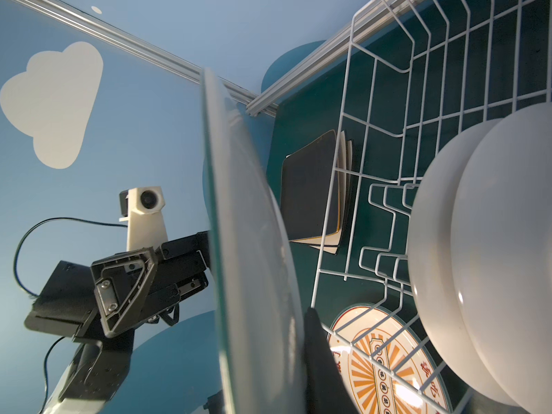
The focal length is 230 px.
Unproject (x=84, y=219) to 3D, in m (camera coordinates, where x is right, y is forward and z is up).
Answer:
(-0.501, 0.629, -0.029)

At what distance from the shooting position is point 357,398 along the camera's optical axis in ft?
1.21

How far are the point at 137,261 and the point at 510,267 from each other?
0.991ft

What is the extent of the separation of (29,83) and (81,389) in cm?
66.0

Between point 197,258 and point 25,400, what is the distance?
0.69 meters

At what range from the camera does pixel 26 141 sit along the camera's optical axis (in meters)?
0.57

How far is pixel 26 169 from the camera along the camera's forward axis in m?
0.57

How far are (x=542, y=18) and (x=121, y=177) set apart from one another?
850mm

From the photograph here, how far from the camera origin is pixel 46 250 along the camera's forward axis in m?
0.60

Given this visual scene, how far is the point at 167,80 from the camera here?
698mm

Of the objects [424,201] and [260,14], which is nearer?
[424,201]

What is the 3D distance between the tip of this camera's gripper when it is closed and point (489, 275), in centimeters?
12.5

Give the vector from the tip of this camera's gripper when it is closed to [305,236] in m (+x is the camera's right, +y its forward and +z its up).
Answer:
(0.061, 0.399, -0.013)

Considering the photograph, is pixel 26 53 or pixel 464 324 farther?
pixel 26 53

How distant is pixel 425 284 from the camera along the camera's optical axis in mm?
157

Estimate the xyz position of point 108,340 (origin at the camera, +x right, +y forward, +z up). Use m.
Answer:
(-0.194, 0.289, -0.144)

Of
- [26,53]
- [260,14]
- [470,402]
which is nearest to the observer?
[470,402]

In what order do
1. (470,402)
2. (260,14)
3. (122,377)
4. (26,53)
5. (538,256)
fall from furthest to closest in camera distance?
(26,53), (260,14), (122,377), (470,402), (538,256)

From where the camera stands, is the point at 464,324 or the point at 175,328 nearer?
the point at 464,324

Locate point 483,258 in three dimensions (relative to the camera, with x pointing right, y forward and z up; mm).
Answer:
(121, 133, -28)

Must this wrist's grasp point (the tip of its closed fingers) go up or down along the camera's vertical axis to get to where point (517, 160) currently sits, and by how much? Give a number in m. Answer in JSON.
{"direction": "up", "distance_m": 0.069}

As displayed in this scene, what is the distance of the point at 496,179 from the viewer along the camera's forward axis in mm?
135

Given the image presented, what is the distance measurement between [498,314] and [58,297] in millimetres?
393

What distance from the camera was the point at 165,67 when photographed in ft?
2.24

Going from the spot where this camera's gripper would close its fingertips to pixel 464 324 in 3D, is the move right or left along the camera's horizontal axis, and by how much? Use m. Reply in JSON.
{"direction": "right", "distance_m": 0.110}

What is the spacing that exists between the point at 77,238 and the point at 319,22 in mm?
762

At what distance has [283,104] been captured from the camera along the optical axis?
0.76m
